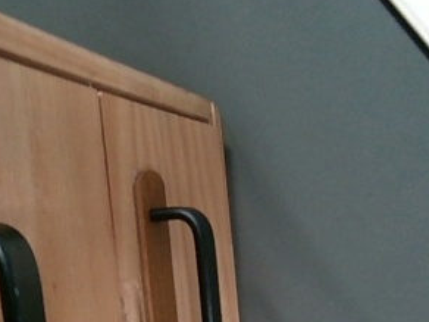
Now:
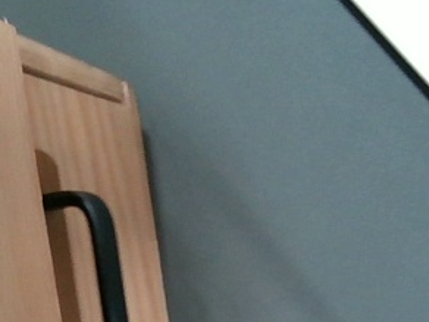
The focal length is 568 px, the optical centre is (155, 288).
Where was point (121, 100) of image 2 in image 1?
[209, 120]
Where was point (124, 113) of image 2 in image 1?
[211, 132]
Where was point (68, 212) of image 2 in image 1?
[171, 224]
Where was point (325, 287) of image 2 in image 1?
[384, 294]
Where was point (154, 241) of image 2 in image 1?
[231, 246]
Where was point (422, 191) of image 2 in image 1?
out of view
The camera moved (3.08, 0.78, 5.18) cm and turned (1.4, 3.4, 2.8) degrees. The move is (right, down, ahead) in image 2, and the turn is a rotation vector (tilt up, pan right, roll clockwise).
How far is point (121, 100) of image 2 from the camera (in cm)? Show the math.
Same point in image 1: (209, 120)
Lens distortion: small
Without the rotation = (209, 120) rotated by (-1.4, -3.4, -2.8) degrees = (167, 134)
Disparity in x = 167 - 121 = 46 px
Pixels from centre = 167 - 155 = 12 px
Depth = (focal length * move right - pixels from centre * move ahead) / disparity = (568 * 3.08 - 12 * 5.18) / 46 = (1749.44 - 62.16) / 46 = 1687.28 / 46 = 36.7 cm
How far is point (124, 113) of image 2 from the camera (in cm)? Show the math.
Same point in image 1: (211, 132)
Lens distortion: small
Without the rotation = (211, 132) rotated by (-1.4, -3.4, -2.8) degrees = (170, 146)
Disparity in x = 170 - 124 = 46 px
Pixels from centre = 170 - 155 = 15 px
Depth = (focal length * move right - pixels from centre * move ahead) / disparity = (568 * 3.08 - 15 * 5.18) / 46 = (1749.44 - 77.7) / 46 = 1671.74 / 46 = 36.3 cm
